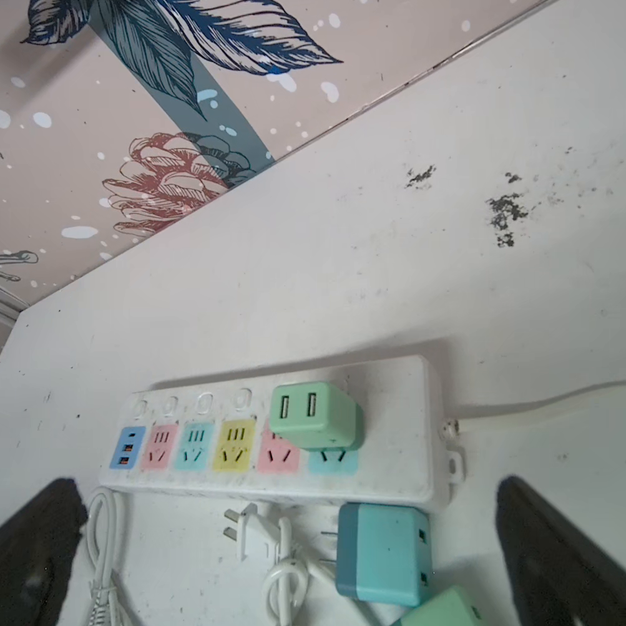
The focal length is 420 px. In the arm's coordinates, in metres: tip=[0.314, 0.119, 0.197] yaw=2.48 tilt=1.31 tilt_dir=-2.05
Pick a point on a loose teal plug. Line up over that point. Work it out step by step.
Loose teal plug: at (384, 551)
Spot straight below the gripper: (501, 603)
Offset right in the image ≈ -0.045 m
Offset up in the image ≈ 0.021 m
Image right, in the arm's axes = (cos(yaw), sin(yaw)) = (cos(2.48), sin(2.48)) = (-0.789, 0.614)
Image up, in the arm's axes = (-sin(yaw), cos(yaw)) = (-0.614, -0.789)
Move = offset right × image right + offset up × image up = -0.045 × (-0.789, 0.614) + 0.021 × (-0.614, -0.789) = (0.023, -0.044) m
Goal = tip + move = (0.314, 0.119) + (0.023, -0.044) = (0.337, 0.075) m
Length of the move = √(0.023² + (-0.044)²) = 0.050 m
Lined up before moving (within 0.02 m)? 0.050 ≥ 0.02, so no
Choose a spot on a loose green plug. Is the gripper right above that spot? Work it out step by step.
Loose green plug: at (443, 615)
Spot straight below the gripper: (501, 603)
Offset right in the image ≈ -0.021 m
Offset up in the image ≈ -0.005 m
Image right, in the arm's axes = (cos(yaw), sin(yaw)) = (cos(2.48), sin(2.48)) = (-0.789, 0.614)
Image up, in the arm's axes = (-sin(yaw), cos(yaw)) = (-0.614, -0.789)
Move = offset right × image right + offset up × image up = -0.021 × (-0.789, 0.614) + (-0.005) × (-0.614, -0.789) = (0.020, -0.009) m
Goal = tip + move = (0.314, 0.119) + (0.020, -0.009) = (0.334, 0.110) m
Length of the move = √(0.020² + (-0.009)²) = 0.022 m
Lined up (within 0.02 m)? 0.022 ≥ 0.02, so no
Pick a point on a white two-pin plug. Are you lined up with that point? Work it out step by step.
White two-pin plug: at (244, 527)
Spot straight below the gripper: (501, 603)
Offset right in the image ≈ -0.138 m
Offset up in the image ≈ 0.044 m
Image right, in the arm's axes = (cos(yaw), sin(yaw)) = (cos(2.48), sin(2.48)) = (-0.789, 0.614)
Image up, in the arm's axes = (-sin(yaw), cos(yaw)) = (-0.614, -0.789)
Move = offset right × image right + offset up × image up = -0.138 × (-0.789, 0.614) + 0.044 × (-0.614, -0.789) = (0.082, -0.119) m
Goal = tip + move = (0.314, 0.119) + (0.082, -0.119) = (0.396, 0.000) m
Length of the move = √(0.082² + (-0.119)²) = 0.145 m
Lined up (within 0.02 m)? 0.145 ≥ 0.02, so no
